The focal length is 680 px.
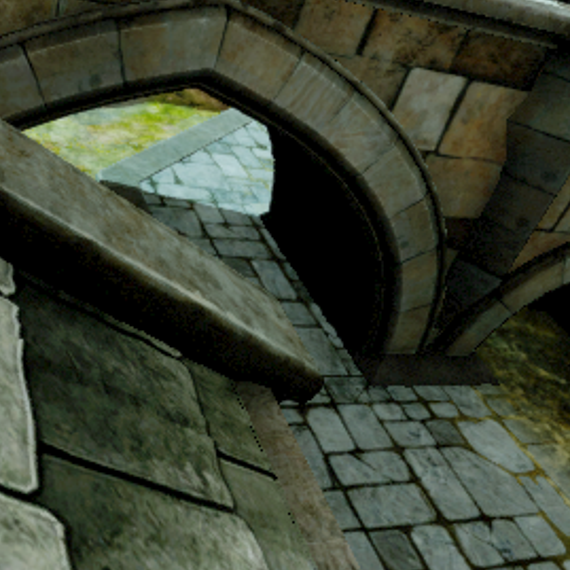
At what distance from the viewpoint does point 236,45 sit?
20.5 ft

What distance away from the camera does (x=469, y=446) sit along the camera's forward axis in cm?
946

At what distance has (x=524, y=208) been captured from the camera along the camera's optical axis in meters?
8.90

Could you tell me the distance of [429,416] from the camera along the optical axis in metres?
9.67

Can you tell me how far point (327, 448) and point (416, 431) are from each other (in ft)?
4.88

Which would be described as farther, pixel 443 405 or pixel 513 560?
pixel 443 405

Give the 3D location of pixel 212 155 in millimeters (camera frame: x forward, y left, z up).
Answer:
(14471, 1637, 2779)

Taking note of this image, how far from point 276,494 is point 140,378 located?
631 millimetres

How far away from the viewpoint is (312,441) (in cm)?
842

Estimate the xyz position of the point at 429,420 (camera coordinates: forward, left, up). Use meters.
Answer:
(9.59, -1.85, -1.83)

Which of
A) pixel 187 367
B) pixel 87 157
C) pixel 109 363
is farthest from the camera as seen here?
pixel 87 157

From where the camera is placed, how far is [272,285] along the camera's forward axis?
36.2 feet

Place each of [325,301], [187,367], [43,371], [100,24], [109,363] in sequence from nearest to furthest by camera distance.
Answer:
[43,371] → [109,363] → [187,367] → [100,24] → [325,301]

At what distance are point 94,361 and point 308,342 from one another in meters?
8.13

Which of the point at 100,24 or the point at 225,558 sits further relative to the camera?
the point at 100,24

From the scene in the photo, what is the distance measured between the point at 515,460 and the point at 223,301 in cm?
792

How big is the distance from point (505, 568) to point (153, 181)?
27.8ft

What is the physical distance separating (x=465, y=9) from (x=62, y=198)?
5926 millimetres

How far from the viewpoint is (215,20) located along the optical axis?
237 inches

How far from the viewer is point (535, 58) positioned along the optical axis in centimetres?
791

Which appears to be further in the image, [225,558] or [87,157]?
[87,157]

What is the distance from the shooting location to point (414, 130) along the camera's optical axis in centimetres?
787

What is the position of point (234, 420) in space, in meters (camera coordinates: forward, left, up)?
(2.53, 0.21, -0.51)
